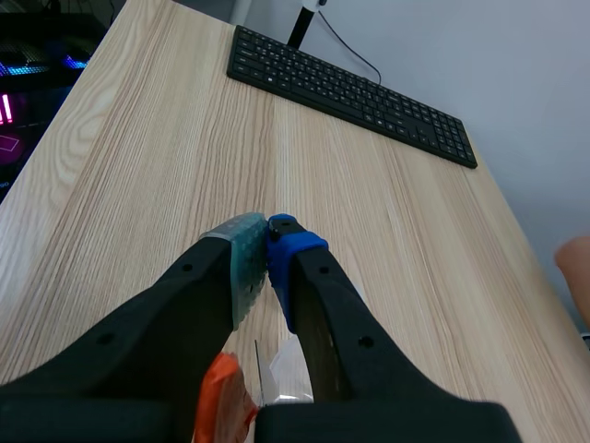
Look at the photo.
### Looking at this photo, what's the depth of the flat black keyboard at column 351, row 93? I need it in m. Round it.
0.53 metres

### What distance is there between the flat black keyboard at column 351, row 93 and the point at column 258, row 134? I need it in m. Round it.
0.19 metres

### Which is further into the scene, the point at column 258, row 134 or the point at column 82, row 180?
the point at column 258, row 134

### Is it more than 0.35 metres from the camera to the point at column 405, row 67? (Y/N)
Y

### How far is the point at column 352, row 222 from me, looking through this camera? I need it in m. Round it.
0.38 metres

### If you stretched a string from the point at column 352, row 222 straight to the point at column 405, row 67, how long would it be? I need it in m. Round it.
0.46 metres

